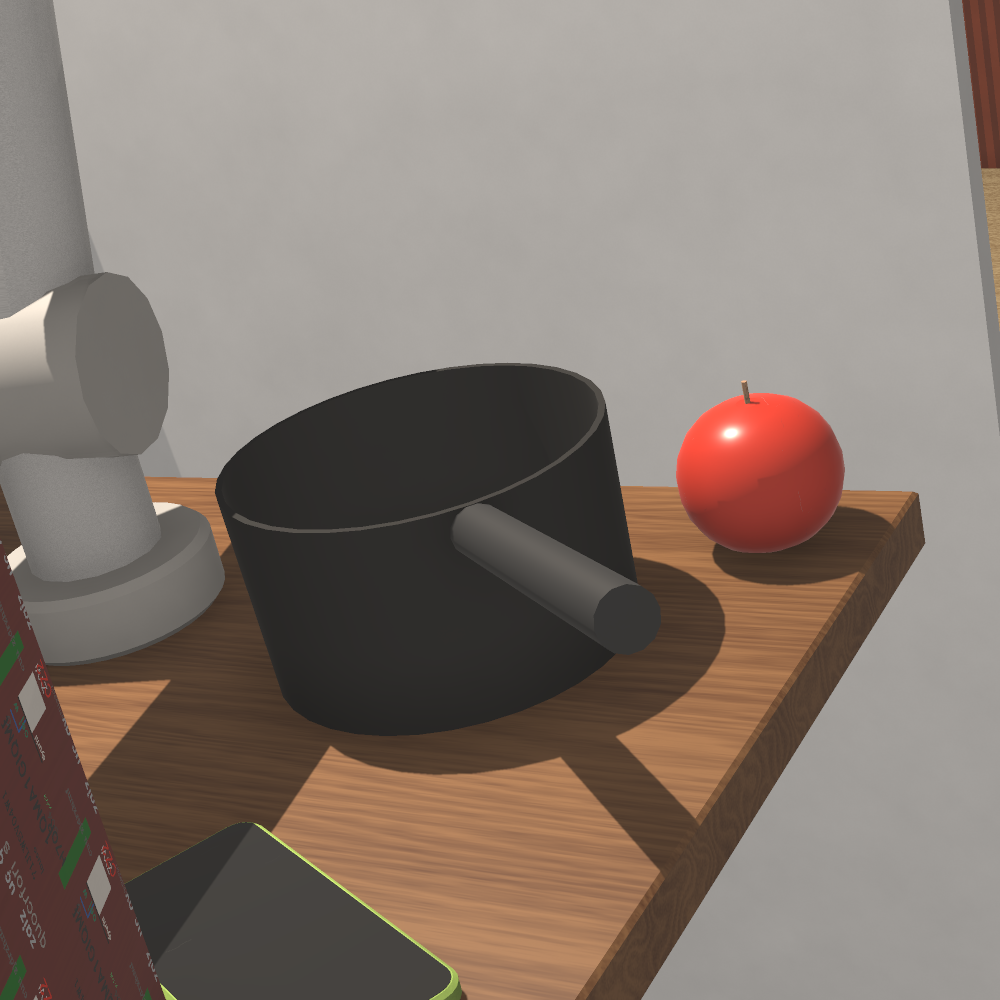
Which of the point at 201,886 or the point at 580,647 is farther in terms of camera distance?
the point at 580,647

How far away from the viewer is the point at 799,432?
0.805m

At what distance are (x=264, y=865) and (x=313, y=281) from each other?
1.642 ft

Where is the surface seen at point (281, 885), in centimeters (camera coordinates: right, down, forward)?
(-7.8, 13.8, 66.6)

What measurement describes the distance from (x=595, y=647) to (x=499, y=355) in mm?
330

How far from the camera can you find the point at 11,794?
0.509 metres

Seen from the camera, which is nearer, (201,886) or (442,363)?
(201,886)

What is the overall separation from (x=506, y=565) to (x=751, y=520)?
0.190 m

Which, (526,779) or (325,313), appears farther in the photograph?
(325,313)

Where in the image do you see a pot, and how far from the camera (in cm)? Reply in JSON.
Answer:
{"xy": [419, 581], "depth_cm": 72.7}

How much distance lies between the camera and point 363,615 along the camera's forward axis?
73.7 cm

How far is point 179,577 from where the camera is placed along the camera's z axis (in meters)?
0.888

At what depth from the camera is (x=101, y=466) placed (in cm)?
87.6

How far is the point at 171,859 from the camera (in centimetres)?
69.7

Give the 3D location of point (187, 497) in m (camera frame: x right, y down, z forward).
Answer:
(-0.177, -0.001, 1.055)

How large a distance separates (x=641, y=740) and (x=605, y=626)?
0.549 ft

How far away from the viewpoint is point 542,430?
858 millimetres

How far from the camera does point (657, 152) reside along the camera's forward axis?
0.960 m
